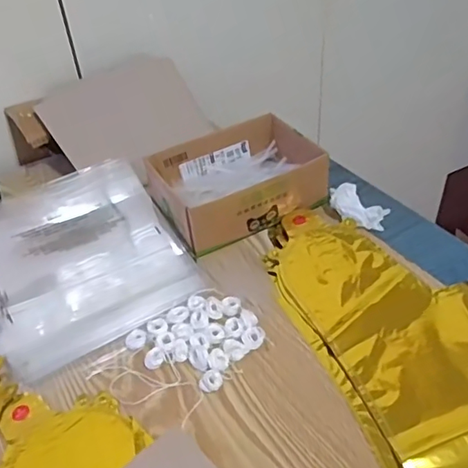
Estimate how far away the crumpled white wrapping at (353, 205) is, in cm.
61.8
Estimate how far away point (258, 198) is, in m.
0.601
